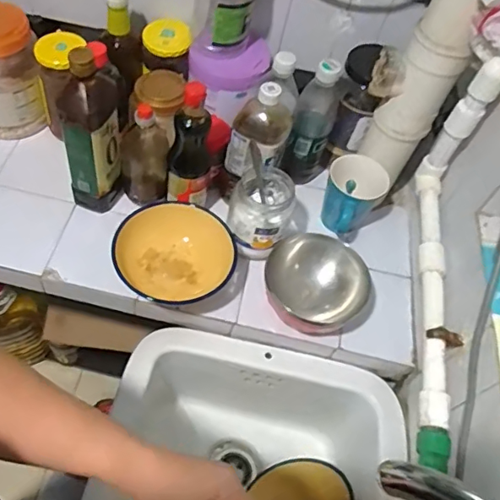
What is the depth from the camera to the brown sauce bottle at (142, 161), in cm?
80.5
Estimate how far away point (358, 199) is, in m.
0.75
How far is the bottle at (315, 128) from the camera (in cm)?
81.8
